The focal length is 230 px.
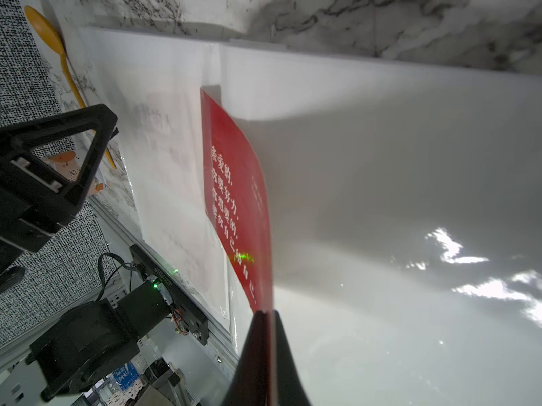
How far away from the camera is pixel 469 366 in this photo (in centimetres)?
9.7

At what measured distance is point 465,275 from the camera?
8.4 centimetres

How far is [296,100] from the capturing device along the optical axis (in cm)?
9.6

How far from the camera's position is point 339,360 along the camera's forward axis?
145 millimetres

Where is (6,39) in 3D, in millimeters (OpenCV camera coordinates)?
(-415, -240, 343)

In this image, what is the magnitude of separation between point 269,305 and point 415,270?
6.1 centimetres

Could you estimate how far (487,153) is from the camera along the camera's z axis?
67 mm

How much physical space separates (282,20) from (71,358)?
0.38 metres

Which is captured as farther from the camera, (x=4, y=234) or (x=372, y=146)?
(x=4, y=234)

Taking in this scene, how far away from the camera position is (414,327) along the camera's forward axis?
104 mm

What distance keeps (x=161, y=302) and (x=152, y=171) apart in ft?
0.75

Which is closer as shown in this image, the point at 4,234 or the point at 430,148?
the point at 430,148

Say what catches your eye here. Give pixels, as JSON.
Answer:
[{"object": "red card", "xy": [233, 182]}]

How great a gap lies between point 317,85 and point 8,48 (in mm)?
540

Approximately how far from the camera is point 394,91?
0.247 ft

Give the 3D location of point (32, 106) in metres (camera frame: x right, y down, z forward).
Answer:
(-0.427, -0.161, 0.396)

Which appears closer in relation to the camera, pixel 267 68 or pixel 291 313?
pixel 267 68

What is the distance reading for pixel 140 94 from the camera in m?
0.18
